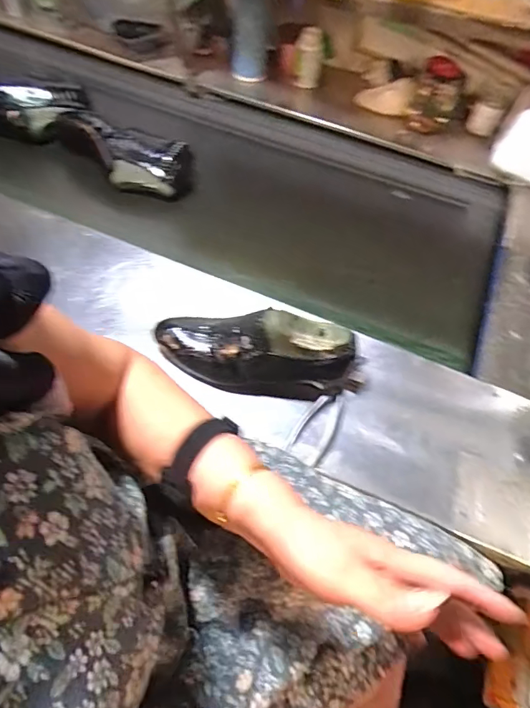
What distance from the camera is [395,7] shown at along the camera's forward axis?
0.738 meters

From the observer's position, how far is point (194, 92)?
95.8 centimetres

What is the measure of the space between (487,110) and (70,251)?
916mm

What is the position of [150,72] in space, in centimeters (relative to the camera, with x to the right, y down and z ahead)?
(-24.9, -61.2, 99.5)

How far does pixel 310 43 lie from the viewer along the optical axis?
0.940 meters

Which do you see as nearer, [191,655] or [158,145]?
[191,655]

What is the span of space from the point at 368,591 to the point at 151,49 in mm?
1115

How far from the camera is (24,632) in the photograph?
0.230 metres

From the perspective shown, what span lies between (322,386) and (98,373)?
1.135 feet

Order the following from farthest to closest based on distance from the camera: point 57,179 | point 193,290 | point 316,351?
point 57,179 > point 193,290 > point 316,351

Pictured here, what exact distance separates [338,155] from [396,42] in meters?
0.340

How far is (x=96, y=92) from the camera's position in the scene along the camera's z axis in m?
0.982

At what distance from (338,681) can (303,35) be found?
1.107 m

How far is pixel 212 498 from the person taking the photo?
34.5 centimetres

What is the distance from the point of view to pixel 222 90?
3.206ft

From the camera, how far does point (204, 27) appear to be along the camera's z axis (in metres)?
0.960

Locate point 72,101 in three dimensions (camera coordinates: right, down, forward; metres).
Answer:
(-0.360, -0.473, 0.859)

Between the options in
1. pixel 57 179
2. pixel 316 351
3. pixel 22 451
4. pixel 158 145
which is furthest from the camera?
pixel 57 179

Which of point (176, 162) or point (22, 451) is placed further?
point (176, 162)

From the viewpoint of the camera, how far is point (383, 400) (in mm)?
646

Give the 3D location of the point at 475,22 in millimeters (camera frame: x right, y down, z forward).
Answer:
(325, -510, 707)

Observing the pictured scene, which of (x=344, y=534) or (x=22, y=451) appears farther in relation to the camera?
(x=344, y=534)

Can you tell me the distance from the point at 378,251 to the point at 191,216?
1.159 feet
